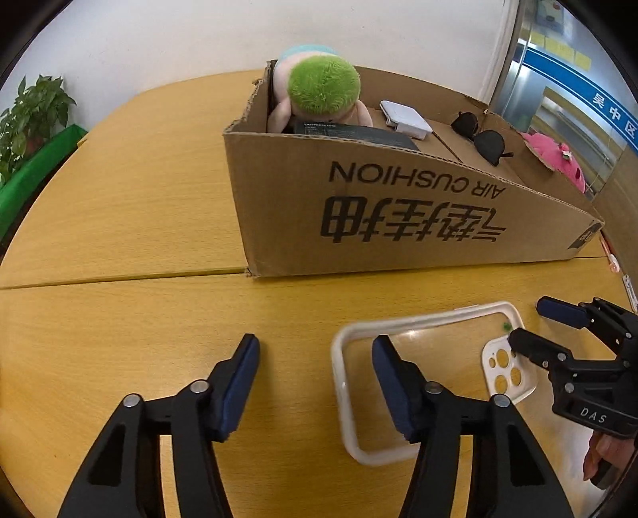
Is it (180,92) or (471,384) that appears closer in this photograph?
(471,384)

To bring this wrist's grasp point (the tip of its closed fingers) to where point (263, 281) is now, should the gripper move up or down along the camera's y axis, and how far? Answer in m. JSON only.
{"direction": "up", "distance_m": 0.031}

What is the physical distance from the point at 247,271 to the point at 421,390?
117 mm

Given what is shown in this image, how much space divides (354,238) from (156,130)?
14.29 inches

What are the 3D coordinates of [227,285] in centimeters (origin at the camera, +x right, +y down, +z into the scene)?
(-5.3, 0.7, 14.2)

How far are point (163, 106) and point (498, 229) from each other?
0.581 meters

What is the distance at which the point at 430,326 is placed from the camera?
0.139 m

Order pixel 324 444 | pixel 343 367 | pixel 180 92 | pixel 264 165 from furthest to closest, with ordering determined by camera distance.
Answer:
pixel 180 92
pixel 343 367
pixel 324 444
pixel 264 165

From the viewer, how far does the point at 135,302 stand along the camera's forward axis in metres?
0.128

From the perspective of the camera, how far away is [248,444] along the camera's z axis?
0.314 ft

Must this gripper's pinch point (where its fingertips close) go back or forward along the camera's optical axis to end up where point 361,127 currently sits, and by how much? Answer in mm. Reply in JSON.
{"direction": "forward", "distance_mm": 41}

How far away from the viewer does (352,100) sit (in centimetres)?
17.8

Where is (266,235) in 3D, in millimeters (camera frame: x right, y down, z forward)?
(-22, -18, 110)

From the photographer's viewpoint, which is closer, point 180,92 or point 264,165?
point 264,165

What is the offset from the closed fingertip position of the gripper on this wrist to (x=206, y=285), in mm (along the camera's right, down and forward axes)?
(-67, -28, 10)

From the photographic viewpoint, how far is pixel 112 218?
164mm

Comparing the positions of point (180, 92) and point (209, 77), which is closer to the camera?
point (180, 92)

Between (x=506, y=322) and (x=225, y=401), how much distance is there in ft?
0.627

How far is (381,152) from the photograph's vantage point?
0.078m

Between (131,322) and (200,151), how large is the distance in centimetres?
19.9

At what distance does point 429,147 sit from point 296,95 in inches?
8.18

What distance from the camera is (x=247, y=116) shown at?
8.8 centimetres

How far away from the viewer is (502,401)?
0.058 metres

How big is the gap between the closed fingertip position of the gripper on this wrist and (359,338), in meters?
0.025

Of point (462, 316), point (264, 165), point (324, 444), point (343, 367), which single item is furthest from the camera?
point (462, 316)

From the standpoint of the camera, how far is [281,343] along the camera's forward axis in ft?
0.415

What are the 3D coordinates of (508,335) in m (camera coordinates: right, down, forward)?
(0.142, 0.045, 0.136)
